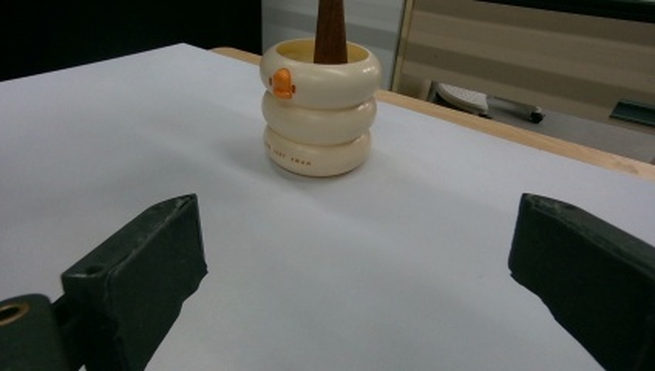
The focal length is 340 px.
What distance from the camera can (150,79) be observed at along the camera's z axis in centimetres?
47.2

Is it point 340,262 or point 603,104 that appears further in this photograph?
point 603,104

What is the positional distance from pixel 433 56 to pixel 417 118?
3.696ft

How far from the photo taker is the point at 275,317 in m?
0.191

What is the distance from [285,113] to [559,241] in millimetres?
222

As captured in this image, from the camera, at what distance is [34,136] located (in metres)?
0.330

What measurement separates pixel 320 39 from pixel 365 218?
15.4cm

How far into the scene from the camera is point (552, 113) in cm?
198.8

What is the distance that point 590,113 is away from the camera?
118.3cm

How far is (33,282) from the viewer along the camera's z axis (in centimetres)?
19.9

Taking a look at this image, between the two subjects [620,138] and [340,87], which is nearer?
[340,87]

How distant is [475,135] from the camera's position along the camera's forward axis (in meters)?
0.391

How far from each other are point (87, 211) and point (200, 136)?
131 mm

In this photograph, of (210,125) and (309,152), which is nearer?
(309,152)

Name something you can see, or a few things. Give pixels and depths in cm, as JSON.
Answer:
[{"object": "cream ringed cup", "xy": [322, 104], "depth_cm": 25.7}]

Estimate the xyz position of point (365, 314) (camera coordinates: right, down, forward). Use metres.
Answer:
(0.023, 0.076, 0.196)

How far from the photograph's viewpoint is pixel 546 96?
1.238m

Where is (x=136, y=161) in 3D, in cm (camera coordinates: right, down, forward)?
(-17.5, -2.2, 30.8)
